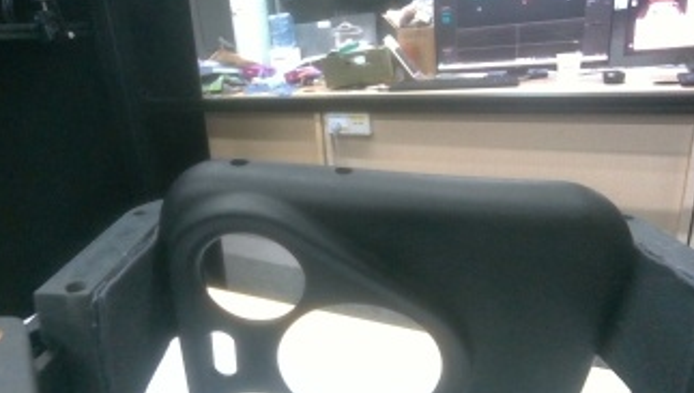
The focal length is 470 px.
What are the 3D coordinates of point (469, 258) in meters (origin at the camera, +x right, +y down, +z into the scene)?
(0.020, 0.010, 0.078)

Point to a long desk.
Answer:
(478,93)

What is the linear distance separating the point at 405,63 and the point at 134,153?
3.409ft

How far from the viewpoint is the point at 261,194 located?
0.077 metres

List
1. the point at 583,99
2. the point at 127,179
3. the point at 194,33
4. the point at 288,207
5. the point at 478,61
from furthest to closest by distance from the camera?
1. the point at 478,61
2. the point at 127,179
3. the point at 194,33
4. the point at 583,99
5. the point at 288,207

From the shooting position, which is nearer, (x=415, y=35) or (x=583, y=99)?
(x=583, y=99)

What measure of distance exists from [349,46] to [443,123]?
0.500m

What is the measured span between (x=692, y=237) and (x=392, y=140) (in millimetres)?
959

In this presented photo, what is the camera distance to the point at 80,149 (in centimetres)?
142.2

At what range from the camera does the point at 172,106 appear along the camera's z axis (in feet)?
4.654

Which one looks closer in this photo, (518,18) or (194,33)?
(194,33)

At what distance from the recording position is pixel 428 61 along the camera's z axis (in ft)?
6.080

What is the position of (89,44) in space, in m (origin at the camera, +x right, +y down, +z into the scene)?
(-0.796, -0.471, 1.399)

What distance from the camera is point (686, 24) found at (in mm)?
1516

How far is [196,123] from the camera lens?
141.2 centimetres

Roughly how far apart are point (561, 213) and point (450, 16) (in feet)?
6.105

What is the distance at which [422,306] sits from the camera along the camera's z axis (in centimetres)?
8.0

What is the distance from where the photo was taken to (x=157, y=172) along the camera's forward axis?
154.2cm
